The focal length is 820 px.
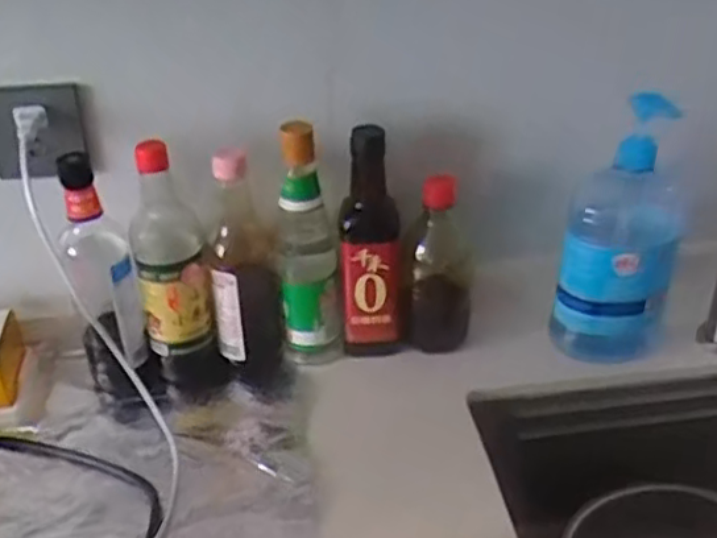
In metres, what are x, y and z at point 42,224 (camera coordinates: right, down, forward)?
(-0.298, -0.042, 0.767)

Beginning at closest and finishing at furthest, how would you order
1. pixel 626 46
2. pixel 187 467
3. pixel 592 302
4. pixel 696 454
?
pixel 626 46
pixel 187 467
pixel 592 302
pixel 696 454

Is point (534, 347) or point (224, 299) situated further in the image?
point (534, 347)

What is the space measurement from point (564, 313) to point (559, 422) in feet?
0.398

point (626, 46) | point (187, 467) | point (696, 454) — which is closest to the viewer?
point (626, 46)

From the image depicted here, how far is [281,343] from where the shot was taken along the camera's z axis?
871 millimetres

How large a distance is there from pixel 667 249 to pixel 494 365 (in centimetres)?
21.6

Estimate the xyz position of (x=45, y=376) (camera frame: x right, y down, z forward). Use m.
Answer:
(-0.345, 0.118, 0.895)

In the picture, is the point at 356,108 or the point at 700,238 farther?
the point at 700,238

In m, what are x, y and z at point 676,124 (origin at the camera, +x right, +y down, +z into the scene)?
(0.299, -0.136, 0.777)

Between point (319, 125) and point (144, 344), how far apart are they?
31.0 cm

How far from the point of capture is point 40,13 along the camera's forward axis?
987mm

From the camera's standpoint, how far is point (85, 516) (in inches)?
27.48

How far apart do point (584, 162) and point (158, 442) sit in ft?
1.654

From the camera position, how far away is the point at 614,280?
80.2cm

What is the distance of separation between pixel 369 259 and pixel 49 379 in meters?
0.385

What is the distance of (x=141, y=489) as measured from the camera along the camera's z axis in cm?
72.0

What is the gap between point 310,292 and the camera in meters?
0.812

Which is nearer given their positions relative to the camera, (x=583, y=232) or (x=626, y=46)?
(x=626, y=46)

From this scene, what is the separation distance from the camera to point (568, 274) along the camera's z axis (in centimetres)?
83.7

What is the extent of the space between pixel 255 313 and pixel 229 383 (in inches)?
3.13

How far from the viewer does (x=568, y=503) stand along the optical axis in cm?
93.4

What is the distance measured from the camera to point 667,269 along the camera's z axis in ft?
2.724
